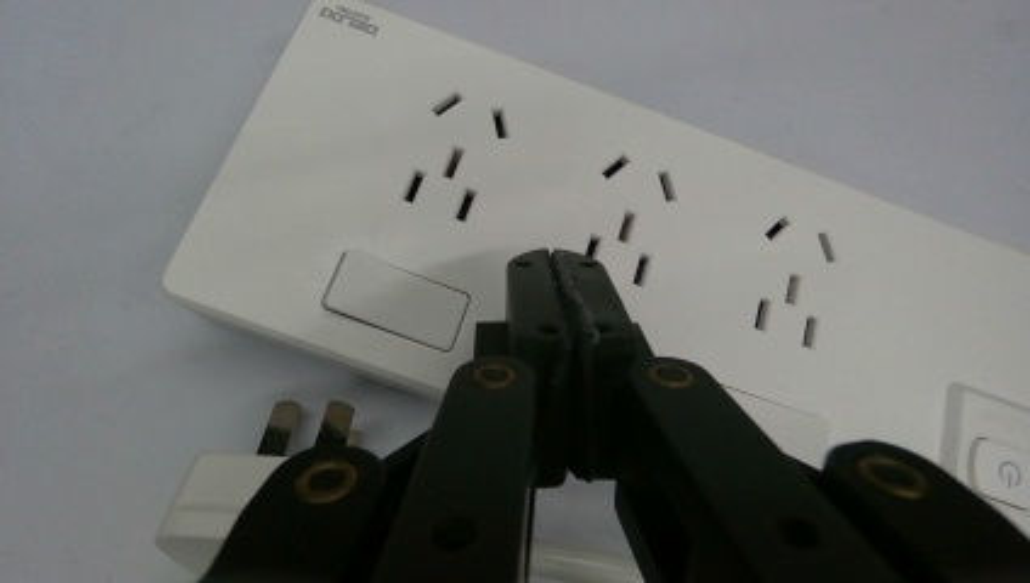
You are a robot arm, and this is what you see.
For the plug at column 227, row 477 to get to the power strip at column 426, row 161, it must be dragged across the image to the right.
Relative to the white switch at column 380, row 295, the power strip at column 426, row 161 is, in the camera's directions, 0.8 centimeters right, 3.1 centimeters up and 1.0 centimeters forward.
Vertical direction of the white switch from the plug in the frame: up
